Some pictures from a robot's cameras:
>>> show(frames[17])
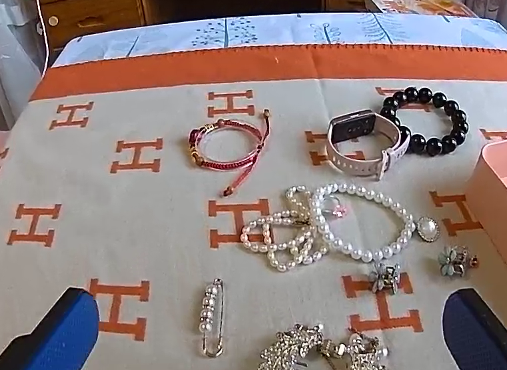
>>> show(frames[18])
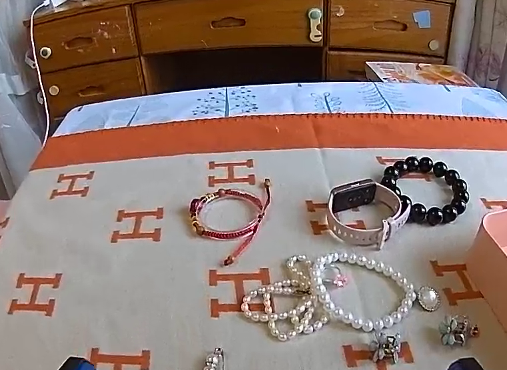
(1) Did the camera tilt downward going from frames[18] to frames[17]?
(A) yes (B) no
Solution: (A) yes
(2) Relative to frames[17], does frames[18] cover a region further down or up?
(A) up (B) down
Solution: (A) up
